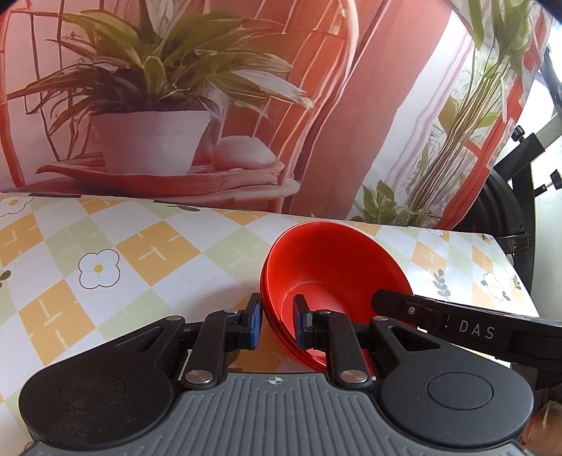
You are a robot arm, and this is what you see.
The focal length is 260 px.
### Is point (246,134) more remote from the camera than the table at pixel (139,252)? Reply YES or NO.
YES

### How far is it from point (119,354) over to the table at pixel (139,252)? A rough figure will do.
163 mm

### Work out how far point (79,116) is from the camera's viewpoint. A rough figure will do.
206 mm

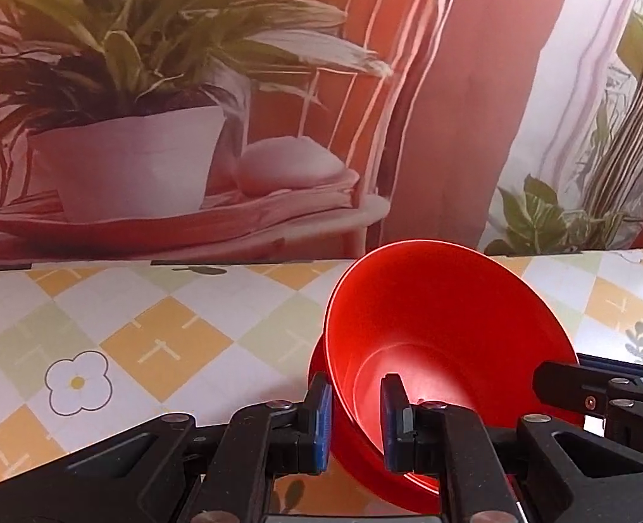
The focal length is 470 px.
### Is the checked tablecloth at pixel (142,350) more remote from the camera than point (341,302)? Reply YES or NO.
YES

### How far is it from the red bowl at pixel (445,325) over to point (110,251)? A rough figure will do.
274 mm

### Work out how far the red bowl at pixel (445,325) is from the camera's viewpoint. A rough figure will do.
211 mm

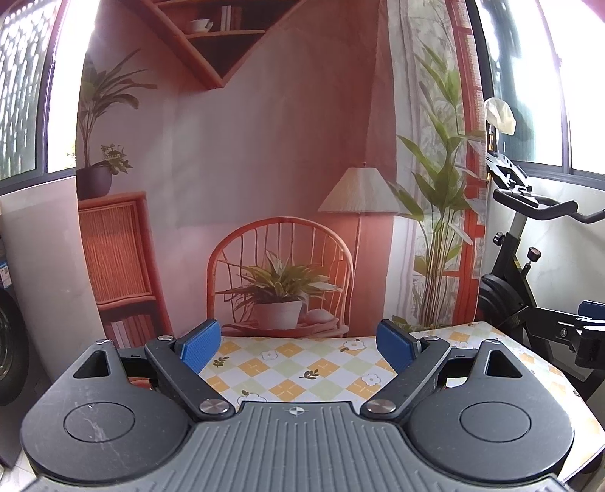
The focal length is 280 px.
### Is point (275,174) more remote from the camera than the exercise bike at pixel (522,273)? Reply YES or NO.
NO

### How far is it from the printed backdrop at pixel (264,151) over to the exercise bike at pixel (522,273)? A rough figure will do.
962 mm

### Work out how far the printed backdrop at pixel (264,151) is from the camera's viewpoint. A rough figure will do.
655 mm

